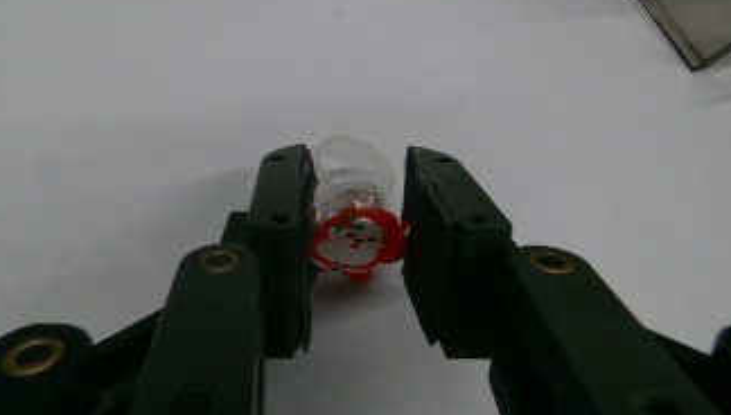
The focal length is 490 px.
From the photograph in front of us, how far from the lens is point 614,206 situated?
0.479 feet

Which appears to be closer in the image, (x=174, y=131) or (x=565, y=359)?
(x=565, y=359)

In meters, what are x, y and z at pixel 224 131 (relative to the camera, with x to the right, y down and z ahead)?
(-0.036, -0.019, 0.122)

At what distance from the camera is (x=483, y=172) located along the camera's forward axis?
0.139 meters

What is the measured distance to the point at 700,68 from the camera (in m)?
0.181

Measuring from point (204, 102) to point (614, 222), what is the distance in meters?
0.118

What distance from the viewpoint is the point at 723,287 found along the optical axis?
144 millimetres

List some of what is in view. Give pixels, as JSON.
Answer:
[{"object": "small toy ring", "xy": [359, 231]}]

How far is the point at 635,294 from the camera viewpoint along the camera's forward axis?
0.135 m

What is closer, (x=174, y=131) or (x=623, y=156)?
(x=174, y=131)

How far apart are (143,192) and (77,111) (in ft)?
0.092

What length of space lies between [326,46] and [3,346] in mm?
113

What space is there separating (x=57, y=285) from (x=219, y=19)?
0.085m

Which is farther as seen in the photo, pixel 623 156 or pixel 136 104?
pixel 623 156

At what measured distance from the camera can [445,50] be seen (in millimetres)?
155

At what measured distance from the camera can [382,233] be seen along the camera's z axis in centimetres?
9.3

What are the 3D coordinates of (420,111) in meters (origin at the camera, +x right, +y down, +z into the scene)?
(0.016, -0.028, 0.142)

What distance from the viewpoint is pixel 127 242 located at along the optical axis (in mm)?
104
